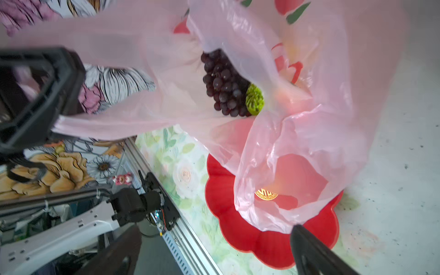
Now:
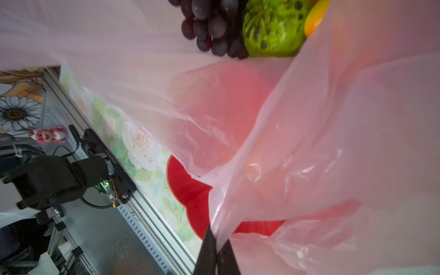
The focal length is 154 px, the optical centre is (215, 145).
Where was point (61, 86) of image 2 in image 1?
[135, 145]
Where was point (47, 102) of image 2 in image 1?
[124, 157]
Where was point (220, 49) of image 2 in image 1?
[234, 113]
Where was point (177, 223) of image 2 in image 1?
[211, 244]
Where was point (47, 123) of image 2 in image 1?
[120, 173]
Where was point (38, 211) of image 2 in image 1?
[118, 226]
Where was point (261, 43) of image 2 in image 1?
[255, 109]
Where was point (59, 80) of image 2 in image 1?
[135, 142]
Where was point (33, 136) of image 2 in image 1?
[114, 179]
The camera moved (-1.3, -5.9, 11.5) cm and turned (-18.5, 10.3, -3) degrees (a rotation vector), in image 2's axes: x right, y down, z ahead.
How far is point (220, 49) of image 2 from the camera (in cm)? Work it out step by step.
Same point in image 1: (234, 113)
Lens distortion: small, but non-square pixels can throw off triangulation
Depth by eye ≈ 16.4 cm
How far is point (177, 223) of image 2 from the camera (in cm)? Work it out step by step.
Same point in image 1: (211, 244)
Lens distortion: small, but non-square pixels can throw off triangulation
Depth by eye ≈ 34.1 cm
